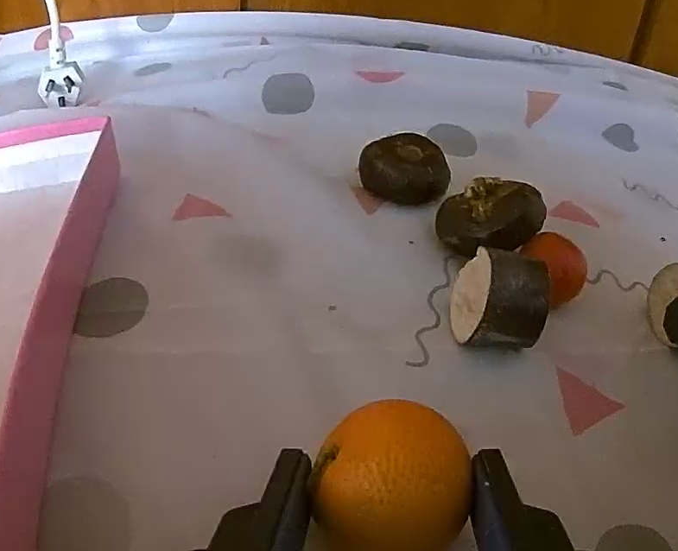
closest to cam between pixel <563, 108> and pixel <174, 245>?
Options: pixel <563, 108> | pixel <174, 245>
pixel <174, 245>
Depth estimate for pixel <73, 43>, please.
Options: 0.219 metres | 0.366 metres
0.366 metres
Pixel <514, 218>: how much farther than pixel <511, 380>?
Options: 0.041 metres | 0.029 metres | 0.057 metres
0.029 metres
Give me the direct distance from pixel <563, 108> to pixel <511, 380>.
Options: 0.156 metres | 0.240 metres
0.240 metres
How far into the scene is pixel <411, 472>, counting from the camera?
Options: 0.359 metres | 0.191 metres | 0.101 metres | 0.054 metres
0.101 metres
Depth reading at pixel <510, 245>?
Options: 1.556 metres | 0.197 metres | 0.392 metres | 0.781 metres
0.197 metres
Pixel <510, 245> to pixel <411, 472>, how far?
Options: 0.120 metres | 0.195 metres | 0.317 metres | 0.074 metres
0.120 metres
